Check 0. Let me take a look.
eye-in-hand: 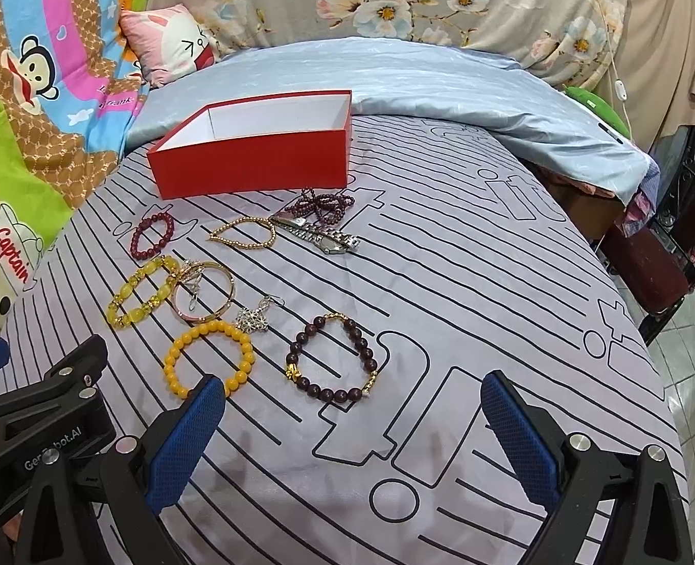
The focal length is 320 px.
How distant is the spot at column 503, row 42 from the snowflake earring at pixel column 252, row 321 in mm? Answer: 1354 mm.
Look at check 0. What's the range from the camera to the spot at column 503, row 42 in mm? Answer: 868 mm.
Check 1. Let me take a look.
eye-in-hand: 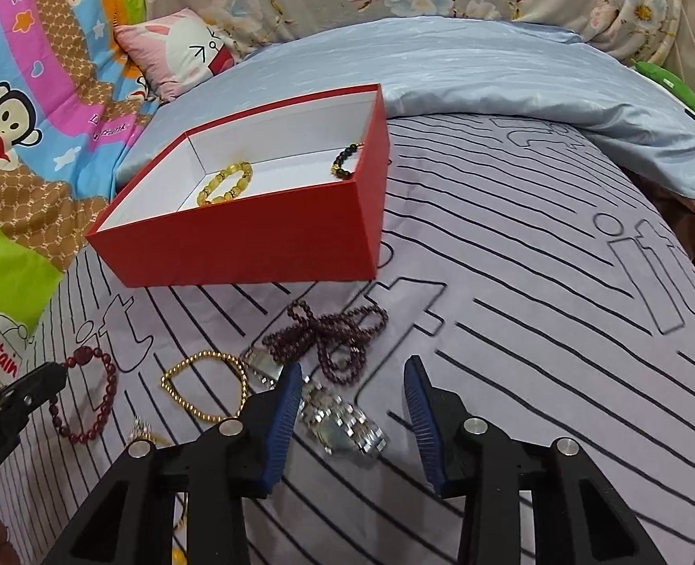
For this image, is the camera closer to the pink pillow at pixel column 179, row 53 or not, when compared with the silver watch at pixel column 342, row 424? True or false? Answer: False.
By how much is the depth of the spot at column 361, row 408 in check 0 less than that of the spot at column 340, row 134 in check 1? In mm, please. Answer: 121 mm.
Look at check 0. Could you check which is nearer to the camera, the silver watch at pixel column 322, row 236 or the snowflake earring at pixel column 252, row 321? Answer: The snowflake earring.
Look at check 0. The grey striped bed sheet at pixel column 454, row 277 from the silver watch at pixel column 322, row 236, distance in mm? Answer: 116 mm.
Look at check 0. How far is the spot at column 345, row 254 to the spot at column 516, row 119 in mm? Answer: 467 mm.
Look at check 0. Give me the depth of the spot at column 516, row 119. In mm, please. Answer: 469 mm.
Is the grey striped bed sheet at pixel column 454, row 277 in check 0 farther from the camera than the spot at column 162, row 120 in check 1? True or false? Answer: False.
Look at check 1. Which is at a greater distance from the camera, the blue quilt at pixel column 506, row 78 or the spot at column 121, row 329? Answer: The blue quilt at pixel column 506, row 78.
